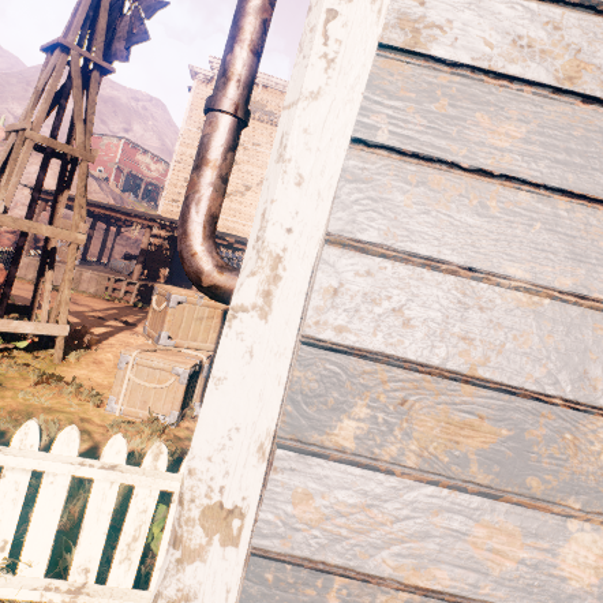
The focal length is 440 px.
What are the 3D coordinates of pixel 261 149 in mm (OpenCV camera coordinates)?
(-2095, -8187, 22798)

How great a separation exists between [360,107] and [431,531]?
88 cm

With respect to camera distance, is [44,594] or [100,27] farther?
[100,27]

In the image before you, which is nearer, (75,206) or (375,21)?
(375,21)

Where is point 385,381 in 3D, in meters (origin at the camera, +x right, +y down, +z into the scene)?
(0.18, 0.16, 0.91)

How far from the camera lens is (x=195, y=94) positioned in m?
22.2

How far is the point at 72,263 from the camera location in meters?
7.93

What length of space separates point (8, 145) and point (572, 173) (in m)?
9.08

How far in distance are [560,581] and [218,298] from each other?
56.5 inches

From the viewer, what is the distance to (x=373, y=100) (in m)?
0.89

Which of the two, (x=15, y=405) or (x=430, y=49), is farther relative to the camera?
(x=15, y=405)

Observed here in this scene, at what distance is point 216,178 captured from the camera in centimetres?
186

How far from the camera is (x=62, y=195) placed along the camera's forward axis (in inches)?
338

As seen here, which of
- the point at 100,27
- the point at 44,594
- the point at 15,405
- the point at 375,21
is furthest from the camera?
the point at 100,27

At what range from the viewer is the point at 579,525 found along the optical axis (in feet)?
2.98

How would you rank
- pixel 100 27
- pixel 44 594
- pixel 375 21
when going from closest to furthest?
pixel 375 21
pixel 44 594
pixel 100 27

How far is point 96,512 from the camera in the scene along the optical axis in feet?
9.55

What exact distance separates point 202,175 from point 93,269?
64.9 ft

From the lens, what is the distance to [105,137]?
50978 mm

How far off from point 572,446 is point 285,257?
2.32 feet

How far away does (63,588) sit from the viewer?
112 inches

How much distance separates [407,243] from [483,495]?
0.54m

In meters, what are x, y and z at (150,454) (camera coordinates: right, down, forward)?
(-0.95, 0.96, 2.93)
